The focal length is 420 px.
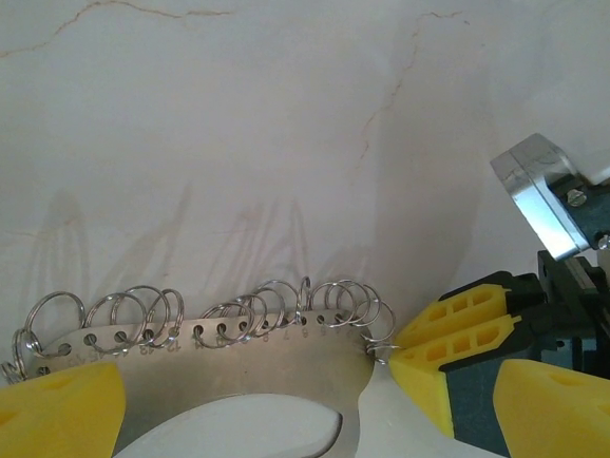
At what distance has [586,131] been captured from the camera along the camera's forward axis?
16.80 inches

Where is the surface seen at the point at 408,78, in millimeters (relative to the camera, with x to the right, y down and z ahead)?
(74, -107, 294)

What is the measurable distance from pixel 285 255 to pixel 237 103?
3.24 inches

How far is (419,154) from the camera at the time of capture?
278 mm

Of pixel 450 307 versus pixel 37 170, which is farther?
pixel 450 307

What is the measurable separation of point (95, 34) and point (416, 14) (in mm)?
239

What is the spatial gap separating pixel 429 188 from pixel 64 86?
0.695 ft

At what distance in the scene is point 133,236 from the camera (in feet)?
0.561

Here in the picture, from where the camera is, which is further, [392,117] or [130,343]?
[392,117]

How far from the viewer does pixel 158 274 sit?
17.2 centimetres

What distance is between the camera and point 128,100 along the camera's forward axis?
7.25 inches

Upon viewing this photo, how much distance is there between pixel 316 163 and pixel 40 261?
5.48 inches

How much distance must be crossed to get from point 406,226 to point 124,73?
0.571 feet

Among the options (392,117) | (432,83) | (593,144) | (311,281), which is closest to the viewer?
(311,281)

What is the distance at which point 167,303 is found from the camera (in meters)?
0.171

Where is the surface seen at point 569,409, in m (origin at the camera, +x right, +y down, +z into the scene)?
(0.044, 0.030, 0.069)

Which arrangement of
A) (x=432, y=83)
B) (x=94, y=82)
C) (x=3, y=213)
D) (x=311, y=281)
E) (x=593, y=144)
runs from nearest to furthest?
(x=3, y=213), (x=94, y=82), (x=311, y=281), (x=432, y=83), (x=593, y=144)

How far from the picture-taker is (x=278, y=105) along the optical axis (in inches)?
8.94

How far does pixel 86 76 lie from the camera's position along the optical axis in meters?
0.177

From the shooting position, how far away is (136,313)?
0.164m

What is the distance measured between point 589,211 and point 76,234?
0.609 ft

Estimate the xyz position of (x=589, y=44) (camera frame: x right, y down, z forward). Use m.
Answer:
(0.341, -0.221, 0.493)

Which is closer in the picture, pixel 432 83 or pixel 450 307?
pixel 450 307
